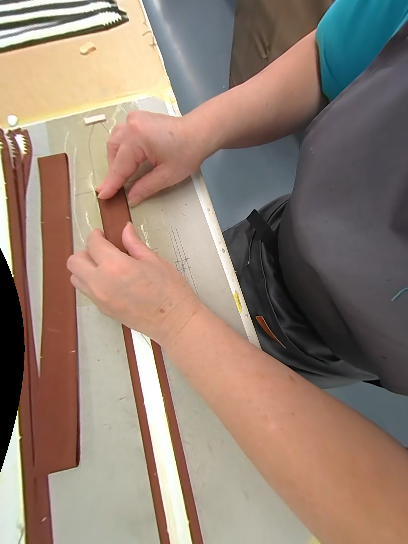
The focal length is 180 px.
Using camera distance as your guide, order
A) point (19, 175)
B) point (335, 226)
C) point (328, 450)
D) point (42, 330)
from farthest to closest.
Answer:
point (19, 175)
point (42, 330)
point (335, 226)
point (328, 450)

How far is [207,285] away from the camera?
20.9 centimetres

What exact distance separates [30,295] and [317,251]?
31.1 cm

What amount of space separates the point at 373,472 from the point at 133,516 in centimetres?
20.4

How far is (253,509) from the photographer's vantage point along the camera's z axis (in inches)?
6.33

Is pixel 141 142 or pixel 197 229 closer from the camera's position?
pixel 141 142

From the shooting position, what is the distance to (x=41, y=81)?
0.282 meters

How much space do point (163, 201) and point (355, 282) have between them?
22.1 cm

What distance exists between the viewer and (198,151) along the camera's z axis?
201 mm

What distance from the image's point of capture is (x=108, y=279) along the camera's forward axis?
14.7 cm

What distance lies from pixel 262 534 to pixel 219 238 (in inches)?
11.07

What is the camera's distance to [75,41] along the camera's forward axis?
30.0 cm

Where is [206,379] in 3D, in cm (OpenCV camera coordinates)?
(0.2, 8.3, 14.0)

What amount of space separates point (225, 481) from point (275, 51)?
1436 mm

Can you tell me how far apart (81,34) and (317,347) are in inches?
25.68

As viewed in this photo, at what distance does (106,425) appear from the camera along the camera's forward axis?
18.0 cm

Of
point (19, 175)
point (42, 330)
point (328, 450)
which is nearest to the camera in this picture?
point (328, 450)

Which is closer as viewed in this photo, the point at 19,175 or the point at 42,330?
the point at 42,330

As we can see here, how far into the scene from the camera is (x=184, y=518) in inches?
6.42

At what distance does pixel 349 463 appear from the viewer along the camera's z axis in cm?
11.0

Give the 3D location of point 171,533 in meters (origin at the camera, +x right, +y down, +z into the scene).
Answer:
(-0.029, 0.232, 0.159)

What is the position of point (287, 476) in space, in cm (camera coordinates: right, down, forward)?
(5.3, 12.9, 11.4)

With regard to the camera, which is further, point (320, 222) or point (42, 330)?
point (42, 330)
